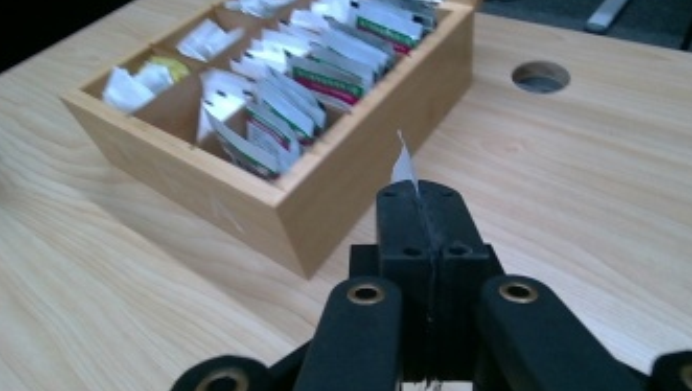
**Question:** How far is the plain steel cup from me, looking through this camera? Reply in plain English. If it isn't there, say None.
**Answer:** None

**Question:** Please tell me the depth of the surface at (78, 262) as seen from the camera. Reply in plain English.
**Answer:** Seen from the camera, the surface at (78, 262) lies at a depth of 0.340m.

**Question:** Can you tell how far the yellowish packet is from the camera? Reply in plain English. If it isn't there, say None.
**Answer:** The estimated depth of the yellowish packet from the camera is 0.366m.

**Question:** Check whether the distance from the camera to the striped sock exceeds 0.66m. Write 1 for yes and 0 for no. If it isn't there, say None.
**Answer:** None

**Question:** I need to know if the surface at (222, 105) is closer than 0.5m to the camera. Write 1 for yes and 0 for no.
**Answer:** 1

